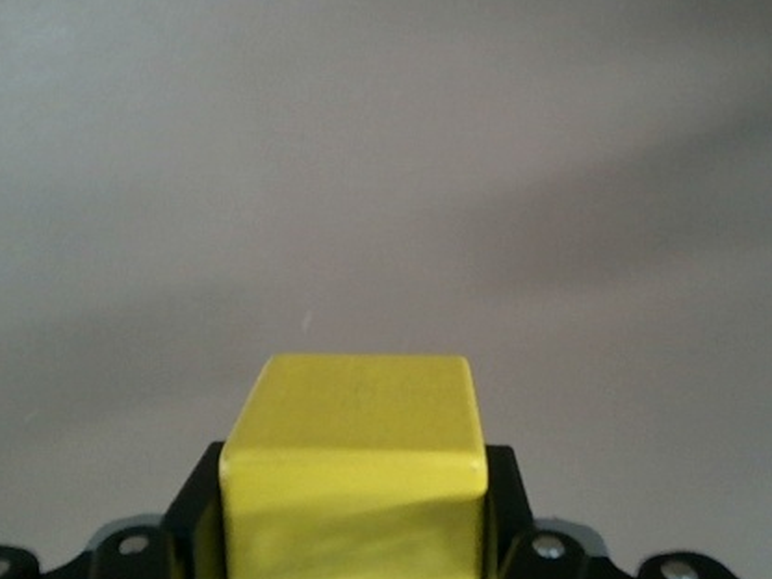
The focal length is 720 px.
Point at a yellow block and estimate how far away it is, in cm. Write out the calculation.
Position in the image: (353, 466)
Edge pixels: (225, 510), (481, 510)
Apparent size = 481 - 225 = 256 px
Physical size ≈ 4.7 cm
Depth = focal length × physical size / apparent size = 720 × 4.7 / 256 = 13.2 cm
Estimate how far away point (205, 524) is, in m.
0.128
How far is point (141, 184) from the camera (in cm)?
36.6
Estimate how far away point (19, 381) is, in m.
0.402
